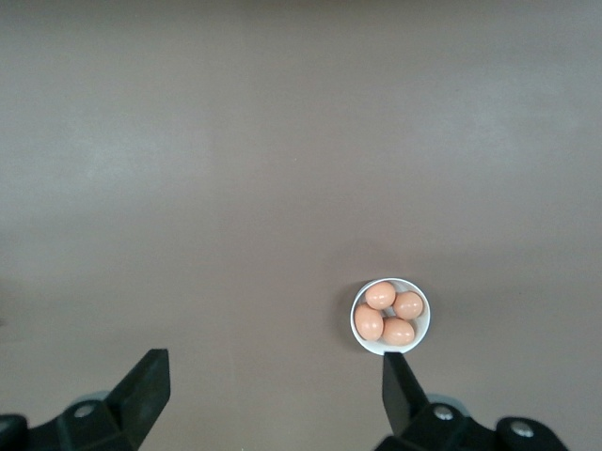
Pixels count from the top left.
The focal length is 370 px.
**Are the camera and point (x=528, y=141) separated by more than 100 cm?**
no

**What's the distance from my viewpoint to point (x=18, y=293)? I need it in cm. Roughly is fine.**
Its depth is about 56 cm.

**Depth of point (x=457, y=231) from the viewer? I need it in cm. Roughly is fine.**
That's 57 cm.

